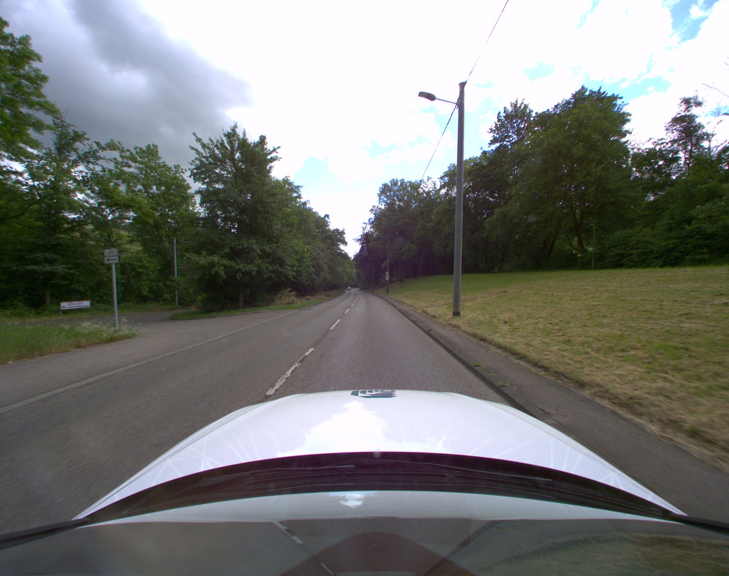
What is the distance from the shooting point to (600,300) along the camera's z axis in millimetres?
8933

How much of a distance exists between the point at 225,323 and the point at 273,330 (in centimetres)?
400

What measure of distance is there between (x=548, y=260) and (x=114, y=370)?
118 feet

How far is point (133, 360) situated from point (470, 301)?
47.0ft

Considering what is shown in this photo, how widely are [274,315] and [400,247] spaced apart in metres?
43.7

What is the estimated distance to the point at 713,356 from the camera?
156 inches

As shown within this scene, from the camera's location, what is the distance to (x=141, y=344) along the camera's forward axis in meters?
7.78

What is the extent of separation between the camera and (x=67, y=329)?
790cm

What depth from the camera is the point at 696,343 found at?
4492 mm

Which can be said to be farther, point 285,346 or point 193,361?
point 285,346

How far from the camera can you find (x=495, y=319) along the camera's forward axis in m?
9.48

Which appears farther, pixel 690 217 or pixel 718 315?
pixel 690 217

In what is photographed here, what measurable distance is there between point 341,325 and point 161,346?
571 cm

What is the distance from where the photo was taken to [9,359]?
601cm

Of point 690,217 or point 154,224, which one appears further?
point 154,224

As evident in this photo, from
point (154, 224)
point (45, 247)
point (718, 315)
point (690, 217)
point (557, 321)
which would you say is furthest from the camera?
point (154, 224)

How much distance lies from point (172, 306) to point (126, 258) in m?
6.87

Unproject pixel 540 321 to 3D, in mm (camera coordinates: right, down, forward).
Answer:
(4963, 995, 7928)

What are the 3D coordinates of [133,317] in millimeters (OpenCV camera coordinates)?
(-20612, 2688, 23808)

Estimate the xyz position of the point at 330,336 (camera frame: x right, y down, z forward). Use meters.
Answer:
(-1.24, 1.55, 8.59)

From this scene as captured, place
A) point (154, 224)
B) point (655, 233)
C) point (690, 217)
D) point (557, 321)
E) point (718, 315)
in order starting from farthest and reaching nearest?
point (154, 224)
point (655, 233)
point (690, 217)
point (557, 321)
point (718, 315)

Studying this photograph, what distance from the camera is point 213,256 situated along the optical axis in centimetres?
1667

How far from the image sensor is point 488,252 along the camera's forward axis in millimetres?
43100
